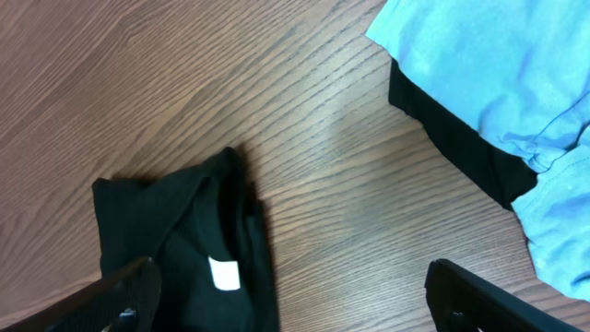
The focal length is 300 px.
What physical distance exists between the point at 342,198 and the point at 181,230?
0.168m

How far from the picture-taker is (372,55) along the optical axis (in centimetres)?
24.3

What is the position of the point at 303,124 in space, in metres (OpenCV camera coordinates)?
(0.010, -0.036, 0.273)

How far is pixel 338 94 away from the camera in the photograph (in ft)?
0.846

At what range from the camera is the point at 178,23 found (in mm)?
283

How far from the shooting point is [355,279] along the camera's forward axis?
0.295 metres

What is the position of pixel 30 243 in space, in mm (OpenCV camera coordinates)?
(-371, 111, 420)

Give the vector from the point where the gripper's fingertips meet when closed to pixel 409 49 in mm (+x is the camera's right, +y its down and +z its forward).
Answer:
(85, -118, 120)

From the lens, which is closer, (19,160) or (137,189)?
(137,189)

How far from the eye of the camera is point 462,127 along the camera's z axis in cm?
22.8

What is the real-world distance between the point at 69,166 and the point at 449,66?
0.421 meters

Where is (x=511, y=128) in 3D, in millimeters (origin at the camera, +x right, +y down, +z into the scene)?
(160, -26, 216)

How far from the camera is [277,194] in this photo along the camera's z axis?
0.973 ft

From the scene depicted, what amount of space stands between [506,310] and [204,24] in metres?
0.296

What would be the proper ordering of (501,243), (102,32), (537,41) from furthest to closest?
(102,32) → (501,243) → (537,41)

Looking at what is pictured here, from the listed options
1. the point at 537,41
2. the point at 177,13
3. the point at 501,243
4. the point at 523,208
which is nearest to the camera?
the point at 537,41

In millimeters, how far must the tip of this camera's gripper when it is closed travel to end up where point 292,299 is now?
252

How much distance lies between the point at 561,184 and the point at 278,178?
0.223m

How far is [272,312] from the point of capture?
1.076ft

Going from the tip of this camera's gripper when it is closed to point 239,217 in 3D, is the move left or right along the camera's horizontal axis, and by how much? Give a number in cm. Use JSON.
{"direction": "left", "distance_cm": 5.2}

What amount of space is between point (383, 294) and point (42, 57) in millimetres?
450

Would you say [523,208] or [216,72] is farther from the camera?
[216,72]

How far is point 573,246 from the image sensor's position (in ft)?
0.739

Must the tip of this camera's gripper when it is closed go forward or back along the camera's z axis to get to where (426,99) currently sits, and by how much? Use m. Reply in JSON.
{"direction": "forward", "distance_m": 0.131}

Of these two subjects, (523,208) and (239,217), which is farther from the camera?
(239,217)

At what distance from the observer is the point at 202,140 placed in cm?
30.5
